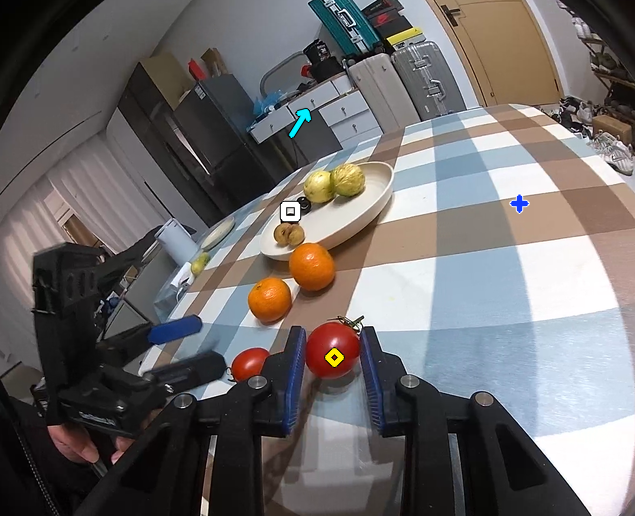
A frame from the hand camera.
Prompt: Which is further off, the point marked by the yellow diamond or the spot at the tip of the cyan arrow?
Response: spot at the tip of the cyan arrow

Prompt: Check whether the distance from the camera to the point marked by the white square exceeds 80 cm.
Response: no

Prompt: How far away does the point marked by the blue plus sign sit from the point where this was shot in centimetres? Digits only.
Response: 16.3

